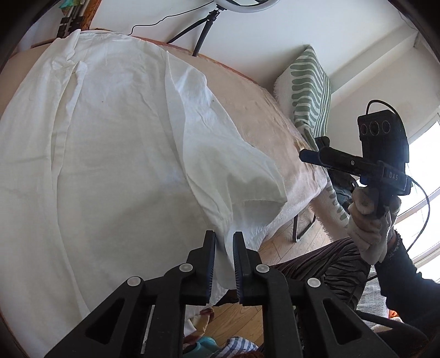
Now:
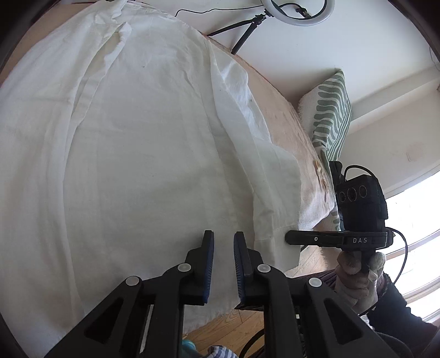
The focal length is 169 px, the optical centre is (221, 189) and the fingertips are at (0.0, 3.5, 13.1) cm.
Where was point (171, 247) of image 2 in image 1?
[149, 253]
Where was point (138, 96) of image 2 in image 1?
[101, 131]
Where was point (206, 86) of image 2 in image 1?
[163, 102]
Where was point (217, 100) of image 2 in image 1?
[171, 115]
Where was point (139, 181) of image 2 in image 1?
[113, 205]
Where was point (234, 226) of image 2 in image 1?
[202, 226]
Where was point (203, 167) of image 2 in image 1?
[166, 181]
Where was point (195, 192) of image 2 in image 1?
[161, 204]
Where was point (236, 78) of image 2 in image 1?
[194, 83]
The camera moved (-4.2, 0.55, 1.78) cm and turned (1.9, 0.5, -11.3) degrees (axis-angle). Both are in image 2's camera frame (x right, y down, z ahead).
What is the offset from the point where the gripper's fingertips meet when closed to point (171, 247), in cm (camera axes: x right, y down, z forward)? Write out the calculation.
Same point in image 1: (149, 253)
Lens distortion: too large to triangulate
Estimated depth: about 11.4 cm
Right of the camera: about -3.7 cm
Down from the camera: about 4.3 cm
Offset = (right, down, depth) - fingertips = (-3.7, 4.3, 11.4) - (0.0, 3.5, 13.1) = (-3.7, 0.8, -1.7) cm
Between the fingers? maybe
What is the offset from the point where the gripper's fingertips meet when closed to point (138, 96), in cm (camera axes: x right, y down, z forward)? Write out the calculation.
Same point in image 1: (101, 131)
Lens distortion: too large to triangulate
Estimated depth: about 13.0 cm
Right of the camera: about -8.0 cm
Down from the camera: about -8.9 cm
Offset = (right, down, depth) - fingertips = (-8.0, -8.9, 13.0) - (0.0, 3.5, 13.1) = (-8.0, -12.4, -0.1) cm
Between the fingers? no
